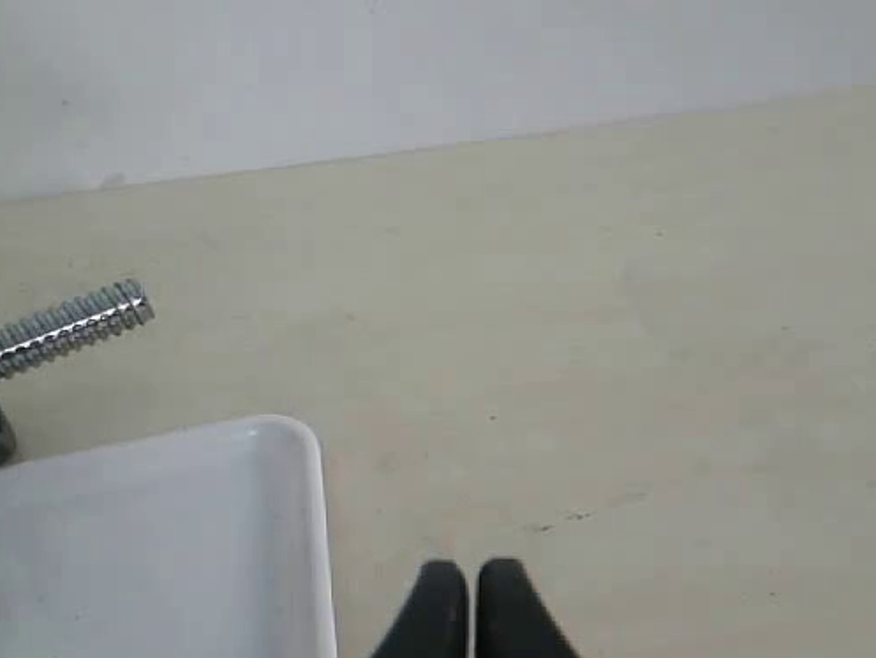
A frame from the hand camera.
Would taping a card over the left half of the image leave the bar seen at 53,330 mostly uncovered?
no

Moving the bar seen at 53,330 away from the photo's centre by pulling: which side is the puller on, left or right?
left

